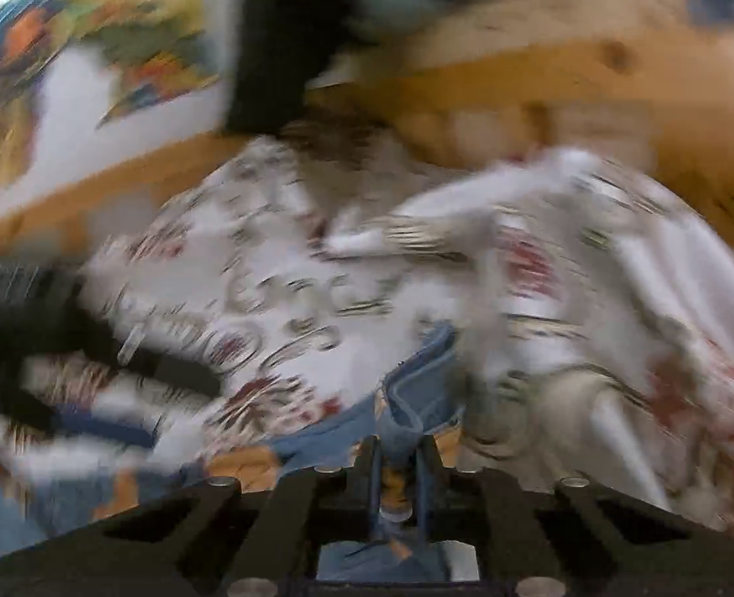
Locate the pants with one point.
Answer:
[418, 391]

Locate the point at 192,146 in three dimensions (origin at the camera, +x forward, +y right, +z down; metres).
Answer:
(0.801, -0.308, -0.269)

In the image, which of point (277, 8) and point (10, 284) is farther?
point (277, 8)

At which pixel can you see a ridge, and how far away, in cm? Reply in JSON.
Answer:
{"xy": [621, 271], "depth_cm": 19.0}

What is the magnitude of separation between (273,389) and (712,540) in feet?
0.939

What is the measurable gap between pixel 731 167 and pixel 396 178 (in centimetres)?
34.5

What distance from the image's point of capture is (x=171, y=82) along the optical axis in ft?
2.650

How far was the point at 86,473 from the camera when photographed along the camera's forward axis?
0.276 m

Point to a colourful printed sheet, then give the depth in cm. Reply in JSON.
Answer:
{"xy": [63, 22], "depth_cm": 68.7}

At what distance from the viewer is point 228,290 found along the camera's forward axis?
50.8 cm

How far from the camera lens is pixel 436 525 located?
0.085 meters

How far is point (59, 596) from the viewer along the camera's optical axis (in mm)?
44

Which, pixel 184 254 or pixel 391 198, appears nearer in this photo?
pixel 391 198

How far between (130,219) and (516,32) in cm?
69.1

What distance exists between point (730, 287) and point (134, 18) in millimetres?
979

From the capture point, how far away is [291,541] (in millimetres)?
67

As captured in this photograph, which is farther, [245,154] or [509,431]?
[245,154]

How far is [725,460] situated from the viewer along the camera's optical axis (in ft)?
0.367

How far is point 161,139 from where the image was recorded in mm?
829

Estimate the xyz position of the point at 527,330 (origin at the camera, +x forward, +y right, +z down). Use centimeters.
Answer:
(19.6, 6.6, 1.3)
